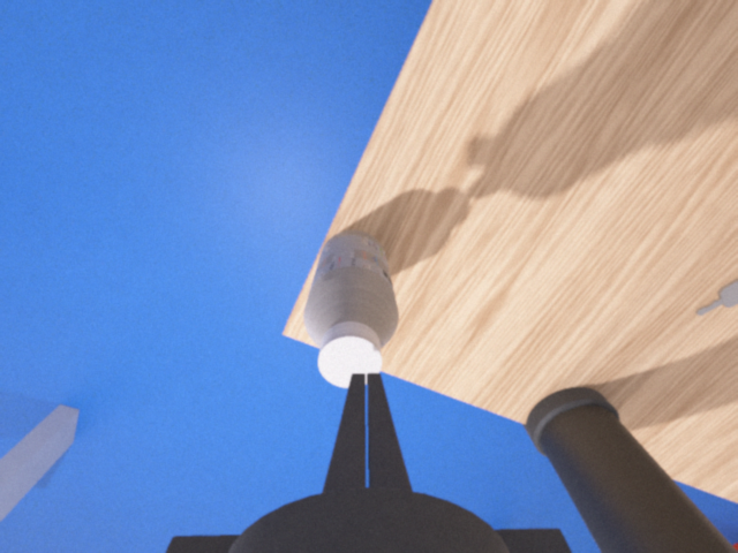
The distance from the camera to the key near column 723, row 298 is 0.30 m.
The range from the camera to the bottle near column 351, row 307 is 0.17 m.
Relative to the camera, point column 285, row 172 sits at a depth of 1.05 m.
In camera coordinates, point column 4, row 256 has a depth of 1.13 m.
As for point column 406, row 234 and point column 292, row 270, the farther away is point column 292, row 270.
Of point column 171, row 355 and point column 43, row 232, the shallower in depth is point column 43, row 232.
